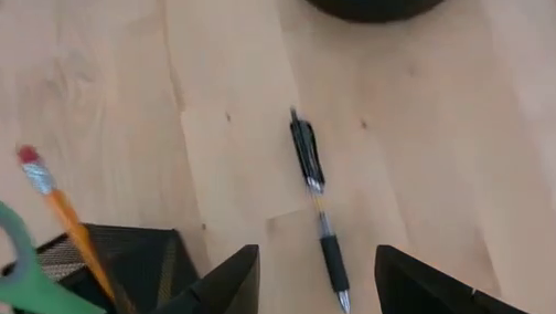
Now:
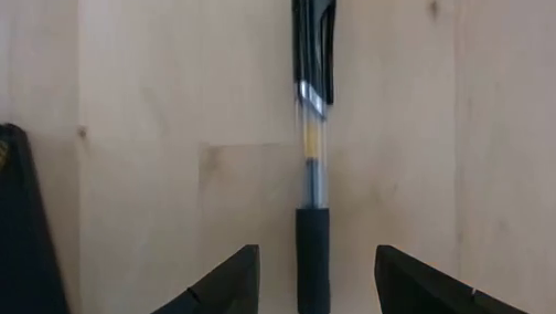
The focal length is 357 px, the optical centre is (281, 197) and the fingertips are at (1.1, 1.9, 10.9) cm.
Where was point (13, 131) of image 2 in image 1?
[174, 232]
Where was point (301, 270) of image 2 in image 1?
[329, 269]
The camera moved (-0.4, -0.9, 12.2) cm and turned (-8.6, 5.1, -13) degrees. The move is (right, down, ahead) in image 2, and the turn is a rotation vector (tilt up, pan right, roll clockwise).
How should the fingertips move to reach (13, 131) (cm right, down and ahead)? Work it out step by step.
Match in image 1: (174, 232)
Lens distortion: small
Corrected for the turn = (174, 232) rotated by (8.6, -5.1, 13) degrees = (139, 149)
Parallax in x = 139 - 13 = 126 px
Pixels from centre = 139 - 281 = -142 px
Depth = (focal length · move right - pixels from centre · move ahead) / parallax = (357 · (-0.4) - (-142) · 12.2) / 126 = (-142.8 - (-1732.4)) / 126 = 1589.6 / 126 = 12.6 cm
Right of the camera ≈ -9.6 cm
Down from the camera ≈ -2.4 cm
Offset = (right, down, depth) - fingertips = (-9.6, -2.4, 12.6) - (1.1, 1.9, 10.9) = (-10.7, -4.3, 1.7) cm
Between the fingers? no
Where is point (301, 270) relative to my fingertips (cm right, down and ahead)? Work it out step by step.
Match in image 1: (329, 269)
Lens distortion: small
Corrected for the turn = (329, 269) rotated by (8.6, -5.1, 13) degrees = (286, 220)
Parallax in y = 220 - 270 = -50 px
Pixels from centre = 220 - 197 = 23 px
Depth = (focal length · move down - pixels from centre · move ahead) / parallax = (357 · (-0.9) - 23 · 12.2) / (-50) = (-321.3 - 280.6) / (-50) = -601.9 / (-50) = 12.0 cm
Right of the camera = (x - centre x) · depth / focal length = (301 - 281) · 12.0 / 357 = 0.7 cm
Down from the camera = (y - centre y) · depth / focal length = (270 - 197) · 12.0 / 357 = 2.5 cm
Offset = (right, down, depth) - fingertips = (0.7, 2.5, 12.0) - (1.1, 1.9, 10.9) = (-0.4, 0.6, 1.1) cm
Between the fingers? maybe
